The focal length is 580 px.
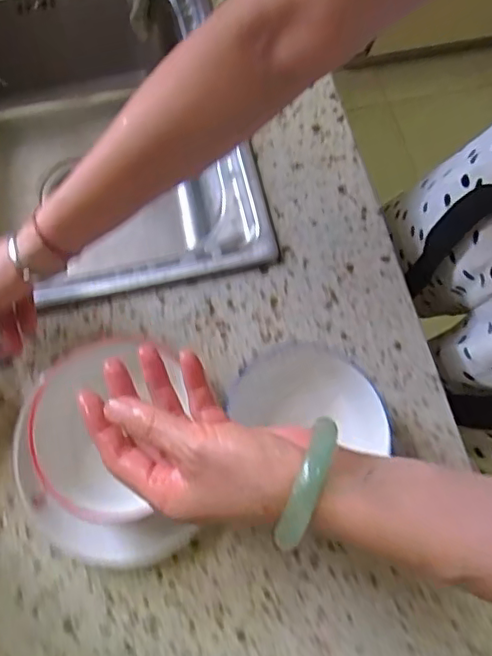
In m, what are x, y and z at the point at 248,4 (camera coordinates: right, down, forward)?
(0.002, -0.190, 0.315)

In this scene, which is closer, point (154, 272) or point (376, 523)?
point (376, 523)

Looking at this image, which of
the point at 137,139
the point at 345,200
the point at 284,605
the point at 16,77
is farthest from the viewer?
the point at 16,77

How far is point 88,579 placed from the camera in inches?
19.44

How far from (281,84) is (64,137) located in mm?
544

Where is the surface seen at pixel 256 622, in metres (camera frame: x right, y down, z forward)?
(0.005, 0.224, 0.502)

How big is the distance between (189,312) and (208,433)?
0.240m

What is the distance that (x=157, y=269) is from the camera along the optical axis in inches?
21.34

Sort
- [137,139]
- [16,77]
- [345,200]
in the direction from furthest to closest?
[16,77] > [345,200] > [137,139]

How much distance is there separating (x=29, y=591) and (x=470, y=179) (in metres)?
0.496

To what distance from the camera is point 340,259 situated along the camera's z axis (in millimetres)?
565

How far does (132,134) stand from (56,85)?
1.573 feet

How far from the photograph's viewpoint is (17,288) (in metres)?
0.406

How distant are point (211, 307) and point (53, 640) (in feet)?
0.949

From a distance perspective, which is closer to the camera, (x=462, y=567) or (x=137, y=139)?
(x=462, y=567)

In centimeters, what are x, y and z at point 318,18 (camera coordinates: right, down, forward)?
(4.1, -17.5, 30.7)

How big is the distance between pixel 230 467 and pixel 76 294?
29.3 centimetres

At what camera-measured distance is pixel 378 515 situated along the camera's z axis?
298mm

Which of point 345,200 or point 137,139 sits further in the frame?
point 345,200

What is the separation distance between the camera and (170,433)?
1.053 ft

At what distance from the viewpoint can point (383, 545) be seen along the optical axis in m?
0.297

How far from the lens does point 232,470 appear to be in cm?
30.4

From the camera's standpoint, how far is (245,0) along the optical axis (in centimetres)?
31.7
